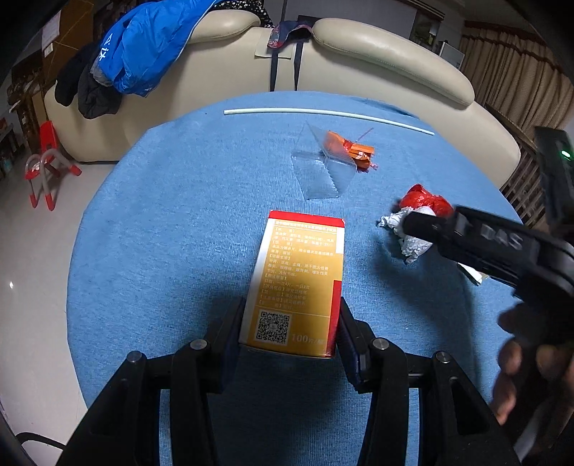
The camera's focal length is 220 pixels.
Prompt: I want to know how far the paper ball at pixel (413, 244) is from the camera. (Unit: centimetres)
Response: 17.4 centimetres

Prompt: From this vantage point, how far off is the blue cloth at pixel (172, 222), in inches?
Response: 7.3 inches

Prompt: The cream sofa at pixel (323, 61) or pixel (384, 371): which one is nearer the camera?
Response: pixel (384, 371)

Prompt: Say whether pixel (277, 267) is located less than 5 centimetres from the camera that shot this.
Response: no

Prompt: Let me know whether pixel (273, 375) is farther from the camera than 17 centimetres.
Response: no

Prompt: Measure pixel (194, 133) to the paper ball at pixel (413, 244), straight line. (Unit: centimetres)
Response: 32.0 centimetres

